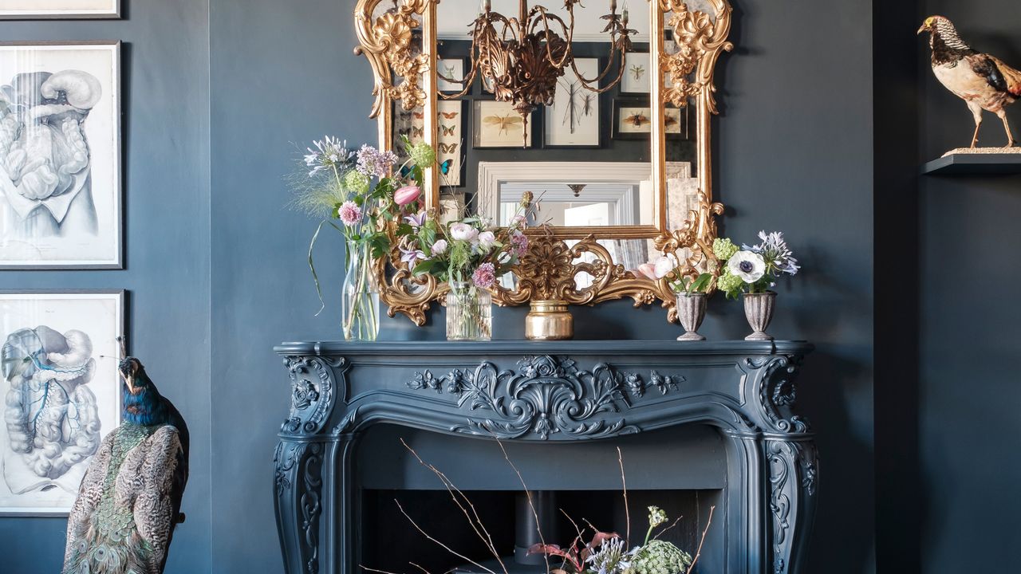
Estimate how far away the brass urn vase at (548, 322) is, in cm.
233.8
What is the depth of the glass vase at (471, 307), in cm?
231.2
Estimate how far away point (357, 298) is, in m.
2.352
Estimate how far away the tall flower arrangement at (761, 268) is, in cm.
232.0
